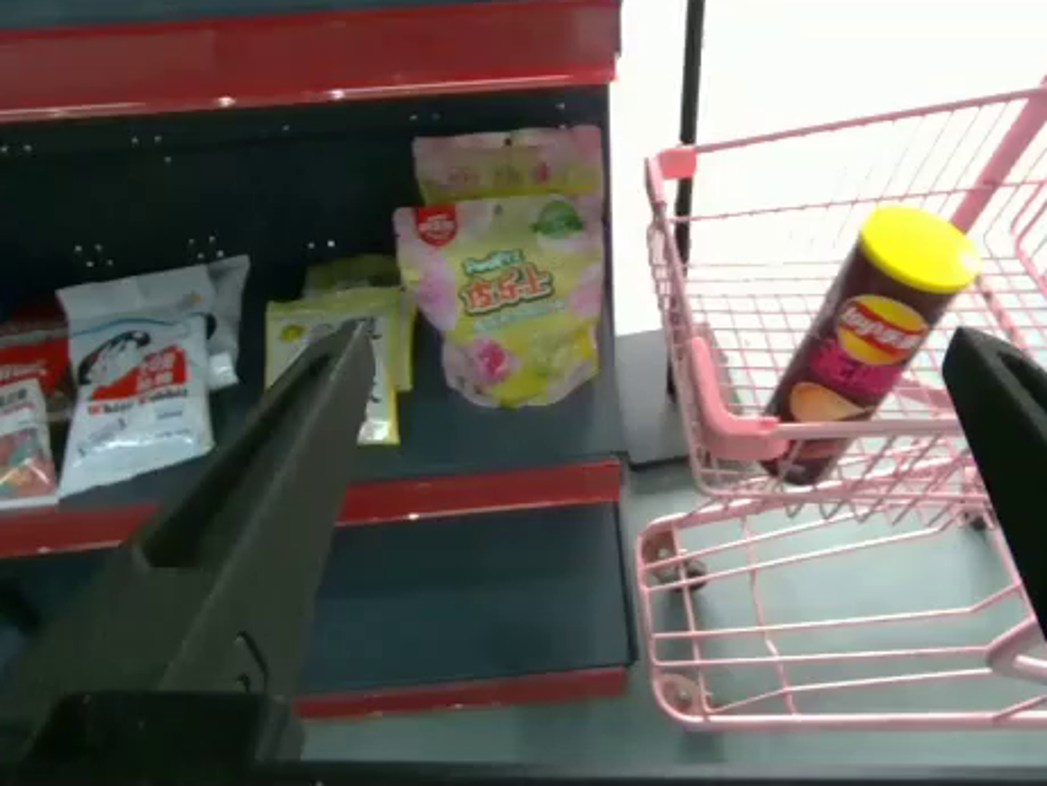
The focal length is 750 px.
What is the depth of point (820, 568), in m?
1.17
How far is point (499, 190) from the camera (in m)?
0.68
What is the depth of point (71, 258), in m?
0.80
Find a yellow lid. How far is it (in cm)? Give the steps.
Location: (916, 247)
Endpoints: (864, 228), (976, 272)
Span in pixels = √((976 - 864)² + (272 - 228)²) = 120 px
Physical span ≈ 6.2 cm
Distance from the camera = focal length × physical span / span in pixels = 750 × 6.2 / 120 = 38.8 cm
